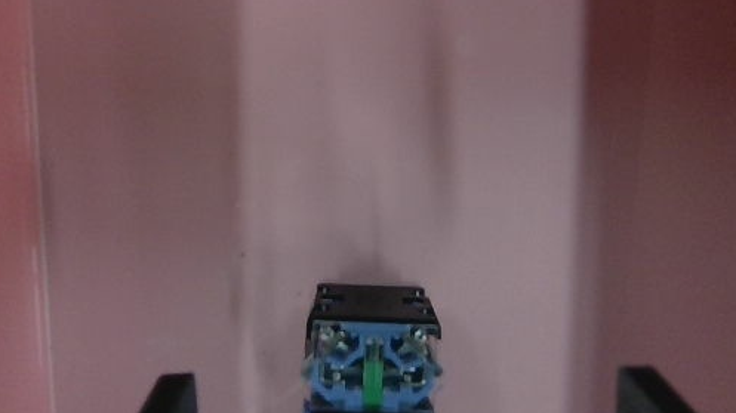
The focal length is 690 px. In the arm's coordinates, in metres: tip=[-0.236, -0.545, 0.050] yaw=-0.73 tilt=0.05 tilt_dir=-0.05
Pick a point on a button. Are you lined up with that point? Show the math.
Button: at (372, 373)
Spot straight below the gripper: (395, 356)
Gap right in the picture ≈ -0.006 m
Gap up in the picture ≈ -0.004 m
Picture right, in the arm's axes = (cos(yaw), sin(yaw)) = (cos(-0.73), sin(-0.73)) = (0.745, -0.667)
Picture up, in the arm's axes = (-sin(yaw), cos(yaw)) = (0.667, 0.745)
Move = gap right × picture right + gap up × picture up = -0.006 × (0.745, -0.667) + (-0.004) × (0.667, 0.745) = (-0.007, 0.001) m
New position = tip + move = (-0.236, -0.545) + (-0.007, 0.001) = (-0.243, -0.544) m
Length of the move = √((-0.007)² + 0.001²) = 0.007 m
Lined up (within 0.02 m)? 0.007 < 0.02, so yes
